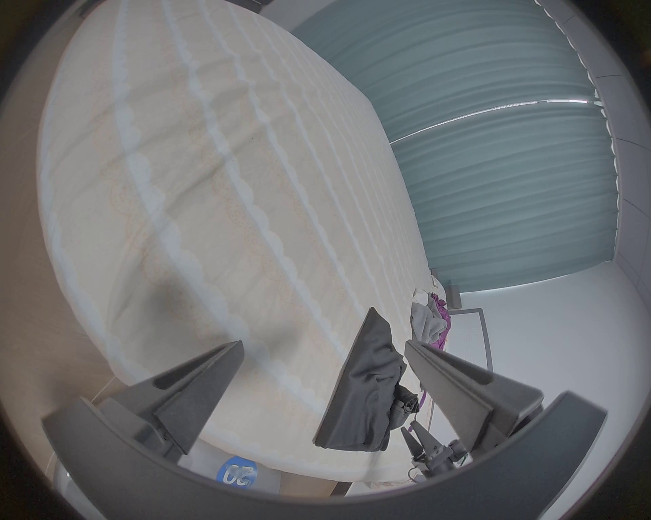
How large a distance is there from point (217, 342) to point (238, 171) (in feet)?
0.477

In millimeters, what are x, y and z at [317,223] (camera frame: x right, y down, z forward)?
(-10, -47, 225)

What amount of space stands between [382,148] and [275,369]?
0.947 m

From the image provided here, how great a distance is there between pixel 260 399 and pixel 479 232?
1925 mm

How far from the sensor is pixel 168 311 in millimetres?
87

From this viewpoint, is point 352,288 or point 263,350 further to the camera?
point 352,288

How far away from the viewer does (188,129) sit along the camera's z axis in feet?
0.338

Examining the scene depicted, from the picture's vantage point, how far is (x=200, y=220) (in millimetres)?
113

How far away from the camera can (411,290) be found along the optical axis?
24.46 inches

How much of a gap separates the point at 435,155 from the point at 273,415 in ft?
5.772

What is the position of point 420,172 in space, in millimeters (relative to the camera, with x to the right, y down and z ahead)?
(837, -767, 1319)

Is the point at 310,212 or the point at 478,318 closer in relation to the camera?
the point at 310,212

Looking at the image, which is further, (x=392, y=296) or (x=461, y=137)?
(x=461, y=137)

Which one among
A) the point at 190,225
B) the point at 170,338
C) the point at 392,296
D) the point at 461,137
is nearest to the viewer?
the point at 170,338

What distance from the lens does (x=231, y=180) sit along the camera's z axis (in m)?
0.136

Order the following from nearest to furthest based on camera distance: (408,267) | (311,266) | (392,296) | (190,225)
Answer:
(190,225) → (311,266) → (392,296) → (408,267)

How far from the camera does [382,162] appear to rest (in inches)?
25.27

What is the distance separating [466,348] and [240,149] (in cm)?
175.3

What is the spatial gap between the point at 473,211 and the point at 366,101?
1252 millimetres

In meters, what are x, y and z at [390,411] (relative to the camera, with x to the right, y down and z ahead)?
(0.130, 0.299, 0.270)

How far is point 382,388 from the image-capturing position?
26.3cm

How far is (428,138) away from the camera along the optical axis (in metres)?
1.138

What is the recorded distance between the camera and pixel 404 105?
3.541 feet
